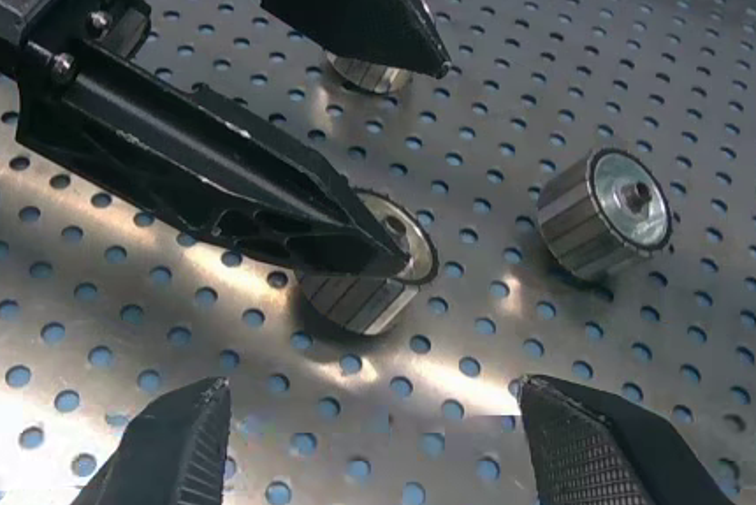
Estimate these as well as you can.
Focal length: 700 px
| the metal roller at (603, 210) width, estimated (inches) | 1.8 |
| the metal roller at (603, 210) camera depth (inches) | 8.7 |
